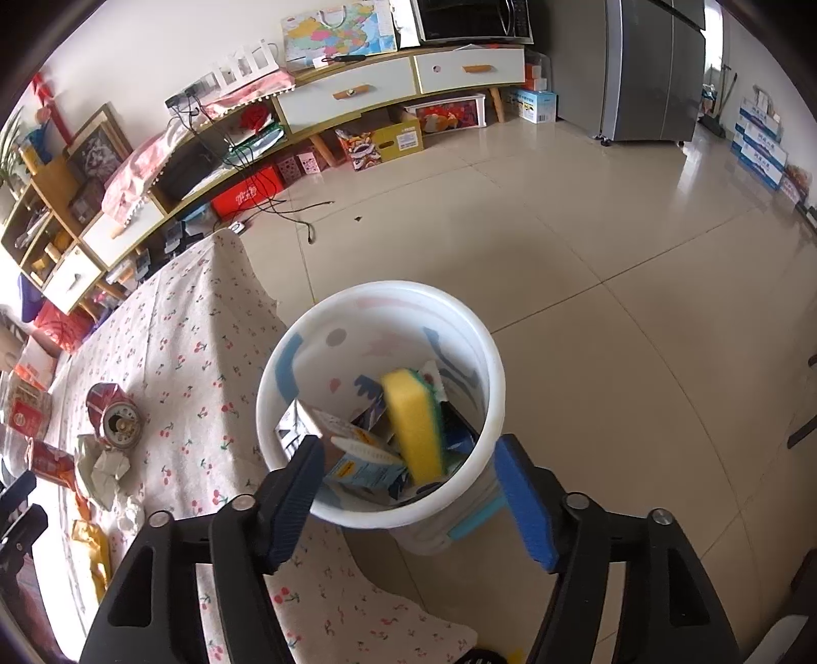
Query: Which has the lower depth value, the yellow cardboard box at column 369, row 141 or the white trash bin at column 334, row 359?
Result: white trash bin
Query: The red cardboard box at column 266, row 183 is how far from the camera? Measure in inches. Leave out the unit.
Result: 37.5
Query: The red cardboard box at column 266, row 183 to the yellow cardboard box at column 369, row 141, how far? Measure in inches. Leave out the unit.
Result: 16.3
